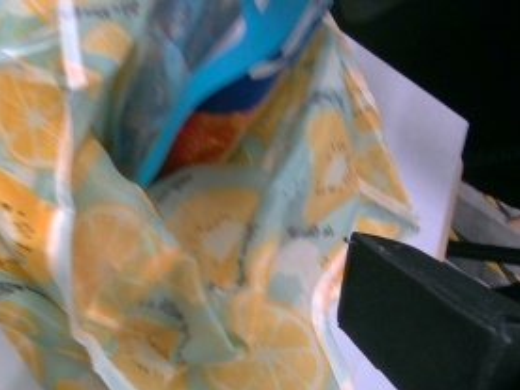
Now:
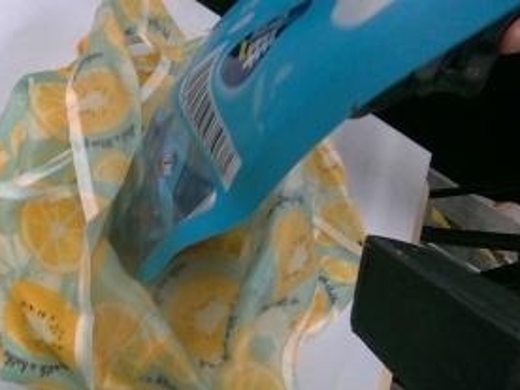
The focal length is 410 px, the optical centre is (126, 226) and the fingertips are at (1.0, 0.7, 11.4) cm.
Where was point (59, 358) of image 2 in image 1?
[28, 278]
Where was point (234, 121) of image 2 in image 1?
out of view
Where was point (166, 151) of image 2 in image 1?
[177, 12]
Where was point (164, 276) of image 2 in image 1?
[165, 187]
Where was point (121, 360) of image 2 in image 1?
[115, 280]
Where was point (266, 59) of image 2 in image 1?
out of view
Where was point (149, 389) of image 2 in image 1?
[147, 319]
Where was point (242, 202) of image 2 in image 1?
[284, 19]
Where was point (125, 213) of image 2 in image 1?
[120, 118]
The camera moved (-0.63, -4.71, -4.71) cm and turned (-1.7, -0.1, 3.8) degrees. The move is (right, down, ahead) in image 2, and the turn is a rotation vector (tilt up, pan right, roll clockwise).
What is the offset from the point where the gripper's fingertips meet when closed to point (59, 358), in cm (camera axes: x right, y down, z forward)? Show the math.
Same point in image 1: (28, 278)
Lens distortion: small
Corrected for the turn = (28, 278) rotated by (1.7, 0.1, -3.8) degrees = (32, 272)
Disparity in y = 272 - 358 = -86 px
Pixels from centre = 272 - 226 = 46 px
Depth = (focal length × move down - pixels from centre × move ahead) / disparity = (410 × (-4.71) - 46 × (-4.71)) / (-86) = (-1931.1 - (-216.66)) / (-86) = -1714.44 / (-86) = 19.9 cm
Right of the camera = (x - centre x) × depth / focal length = (59 - 126) × 19.9 / 410 = -3.3 cm
Down from the camera = (y - centre y) × depth / focal length = (358 - 226) × 19.9 / 410 = 6.4 cm
From the fingertips = (right, down, depth) - fingertips = (-3.3, 6.4, 19.9) - (1.0, 0.7, 11.4) = (-4.3, 5.7, 8.5) cm
If I closed now, would that point be between the fingertips? no
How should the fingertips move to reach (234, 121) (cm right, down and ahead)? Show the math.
Same point in image 1: out of view, so can't triangulate
Depth by eye ≈ 13.1 cm
Right of the camera = (x - centre x) × depth / focal length = (234 - 126) × 13.1 / 410 = 3.5 cm
Down from the camera = (y - centre y) × depth / focal length = (121 - 226) × 13.1 / 410 = -3.4 cm
From the fingertips = (right, down, depth) - fingertips = (3.5, -3.4, 13.1) - (1.0, 0.7, 11.4) = (2.5, -4.1, 1.7) cm
If I closed now, would that point be between the fingertips? no
